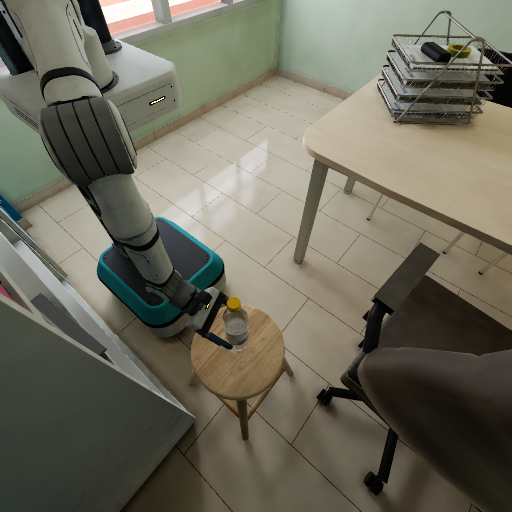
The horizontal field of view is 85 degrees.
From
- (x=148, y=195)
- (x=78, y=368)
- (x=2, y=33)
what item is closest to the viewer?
(x=78, y=368)

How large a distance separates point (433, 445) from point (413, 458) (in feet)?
2.593

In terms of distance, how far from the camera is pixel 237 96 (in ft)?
8.898

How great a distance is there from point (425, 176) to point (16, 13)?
1025mm

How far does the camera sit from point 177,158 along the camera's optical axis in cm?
213.1

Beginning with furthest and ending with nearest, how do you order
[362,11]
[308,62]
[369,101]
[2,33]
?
1. [308,62]
2. [362,11]
3. [369,101]
4. [2,33]

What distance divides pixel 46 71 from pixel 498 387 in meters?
0.613

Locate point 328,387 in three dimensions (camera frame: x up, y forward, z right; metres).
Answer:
(-0.574, 1.208, 0.316)

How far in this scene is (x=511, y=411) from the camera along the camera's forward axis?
0.740 ft

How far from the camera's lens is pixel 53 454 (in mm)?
449

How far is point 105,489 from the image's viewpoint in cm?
73.2

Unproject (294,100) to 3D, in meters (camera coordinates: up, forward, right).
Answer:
(1.505, 2.681, 0.373)

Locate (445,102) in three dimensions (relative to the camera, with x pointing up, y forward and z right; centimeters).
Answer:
(57.4, 103.6, 70.8)

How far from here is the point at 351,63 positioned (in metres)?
2.469

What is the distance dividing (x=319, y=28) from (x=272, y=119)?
2.955ft

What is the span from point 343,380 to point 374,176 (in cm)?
63.7

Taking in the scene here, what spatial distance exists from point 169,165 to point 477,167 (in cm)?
184.7

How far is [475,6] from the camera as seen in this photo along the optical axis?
1795 mm

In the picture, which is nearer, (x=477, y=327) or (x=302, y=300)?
(x=477, y=327)

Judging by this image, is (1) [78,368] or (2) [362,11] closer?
(1) [78,368]

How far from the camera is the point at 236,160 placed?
2126 mm

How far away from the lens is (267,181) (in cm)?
199.0

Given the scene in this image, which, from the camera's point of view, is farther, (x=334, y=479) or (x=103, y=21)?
(x=334, y=479)
